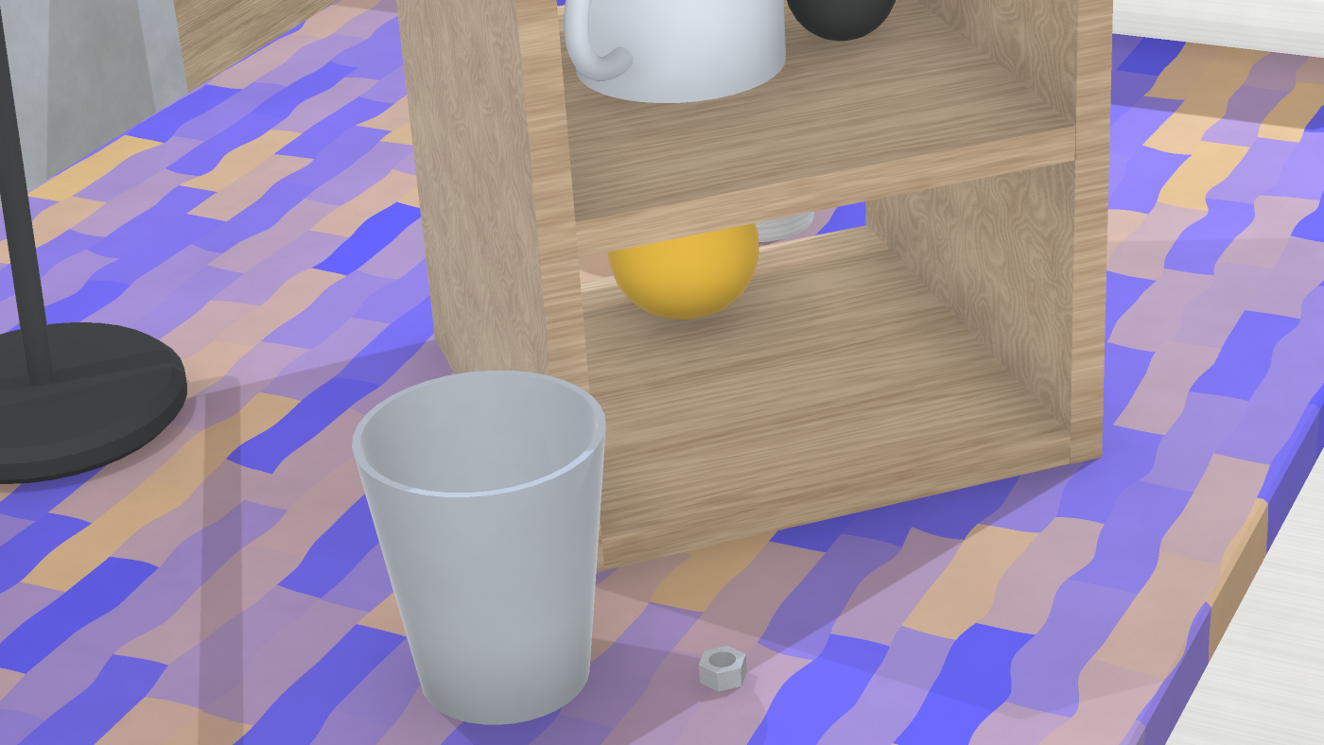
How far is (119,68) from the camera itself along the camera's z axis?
1.82 meters

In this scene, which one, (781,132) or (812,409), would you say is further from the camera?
(812,409)

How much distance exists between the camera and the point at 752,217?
98.8cm

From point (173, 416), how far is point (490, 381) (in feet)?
0.82

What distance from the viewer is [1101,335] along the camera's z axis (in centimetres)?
106.5

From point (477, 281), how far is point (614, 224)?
140 mm

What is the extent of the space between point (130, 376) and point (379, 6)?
1.717 feet

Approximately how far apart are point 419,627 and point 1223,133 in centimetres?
63.1

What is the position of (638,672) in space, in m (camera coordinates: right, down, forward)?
(-0.009, 0.114, 0.974)

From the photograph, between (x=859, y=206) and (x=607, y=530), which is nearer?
(x=607, y=530)

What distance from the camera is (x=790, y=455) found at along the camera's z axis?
1081mm

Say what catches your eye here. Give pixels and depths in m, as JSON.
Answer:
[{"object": "nut", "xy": [722, 668], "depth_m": 0.958}]

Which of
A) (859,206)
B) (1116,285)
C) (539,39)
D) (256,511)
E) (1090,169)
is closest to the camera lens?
(539,39)

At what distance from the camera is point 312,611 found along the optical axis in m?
1.02

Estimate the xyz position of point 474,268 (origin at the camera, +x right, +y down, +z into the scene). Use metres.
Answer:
(-0.080, -0.044, 1.095)

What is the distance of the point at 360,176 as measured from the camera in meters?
1.40

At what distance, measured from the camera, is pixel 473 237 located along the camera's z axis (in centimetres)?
108.4

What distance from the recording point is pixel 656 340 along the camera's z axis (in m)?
1.18
